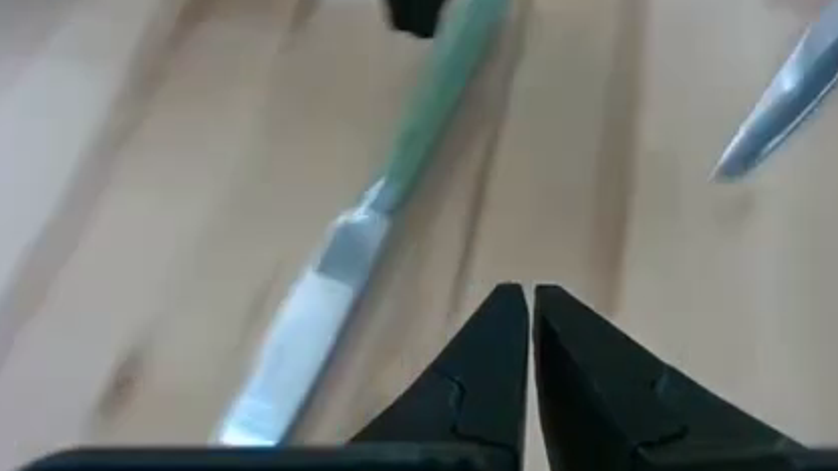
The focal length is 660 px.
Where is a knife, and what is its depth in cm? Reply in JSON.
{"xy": [311, 319], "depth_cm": 18.2}
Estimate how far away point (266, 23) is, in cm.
24.3
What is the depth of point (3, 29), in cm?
24.5
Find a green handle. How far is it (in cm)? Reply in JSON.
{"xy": [462, 41], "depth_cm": 23.4}
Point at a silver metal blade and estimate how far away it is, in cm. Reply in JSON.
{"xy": [824, 51], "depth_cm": 22.8}
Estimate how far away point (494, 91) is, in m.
0.223
